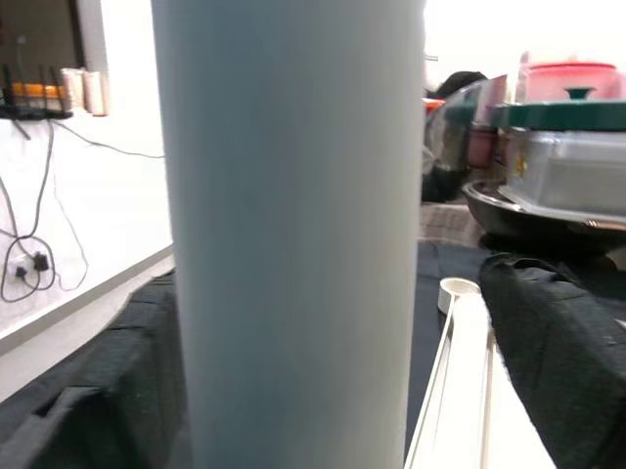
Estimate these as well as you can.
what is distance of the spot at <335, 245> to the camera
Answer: 6.5 centimeters.
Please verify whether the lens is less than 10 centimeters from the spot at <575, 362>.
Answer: Yes.
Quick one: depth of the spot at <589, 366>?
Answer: 6.3 centimeters.
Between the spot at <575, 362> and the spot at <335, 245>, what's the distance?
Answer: 4.5 centimeters.
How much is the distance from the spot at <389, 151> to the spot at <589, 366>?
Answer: 4.8 centimeters.
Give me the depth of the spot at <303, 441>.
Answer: 6.6 centimeters.
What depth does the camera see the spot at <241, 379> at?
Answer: 6.4 centimeters.
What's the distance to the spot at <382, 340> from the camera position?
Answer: 7.0 centimeters.
